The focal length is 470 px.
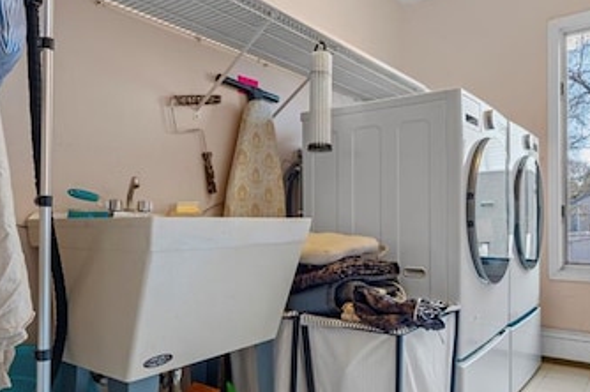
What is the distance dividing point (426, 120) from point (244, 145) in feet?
2.90

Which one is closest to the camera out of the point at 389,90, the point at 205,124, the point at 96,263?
the point at 96,263

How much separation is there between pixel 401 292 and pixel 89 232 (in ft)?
3.90

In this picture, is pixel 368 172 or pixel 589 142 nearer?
pixel 368 172

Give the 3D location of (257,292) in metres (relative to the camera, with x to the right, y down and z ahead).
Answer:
(-0.13, 0.33, 1.57)

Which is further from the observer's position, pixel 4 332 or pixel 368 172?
pixel 368 172

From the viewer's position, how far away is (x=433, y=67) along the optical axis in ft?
12.9

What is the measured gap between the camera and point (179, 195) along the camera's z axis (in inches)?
84.0

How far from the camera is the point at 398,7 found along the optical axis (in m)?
4.08

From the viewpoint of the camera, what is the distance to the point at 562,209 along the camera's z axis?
336 centimetres

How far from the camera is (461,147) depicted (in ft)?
6.33

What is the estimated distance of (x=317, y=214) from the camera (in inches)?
93.9

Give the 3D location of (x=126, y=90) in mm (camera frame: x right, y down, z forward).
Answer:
(-686, -424, 1948)

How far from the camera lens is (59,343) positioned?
1285 millimetres

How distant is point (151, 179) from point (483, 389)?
175 centimetres

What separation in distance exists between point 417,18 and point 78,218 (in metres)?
3.50

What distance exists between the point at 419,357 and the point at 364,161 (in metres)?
0.95

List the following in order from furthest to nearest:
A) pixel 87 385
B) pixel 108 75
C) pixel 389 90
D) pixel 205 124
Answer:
pixel 389 90 > pixel 205 124 > pixel 108 75 > pixel 87 385

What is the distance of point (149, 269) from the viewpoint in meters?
1.19

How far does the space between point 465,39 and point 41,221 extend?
356cm

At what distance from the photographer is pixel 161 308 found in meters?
1.27

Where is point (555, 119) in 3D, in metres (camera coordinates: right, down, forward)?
(1.89, -0.55, 3.38)

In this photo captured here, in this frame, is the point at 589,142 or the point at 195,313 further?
the point at 589,142
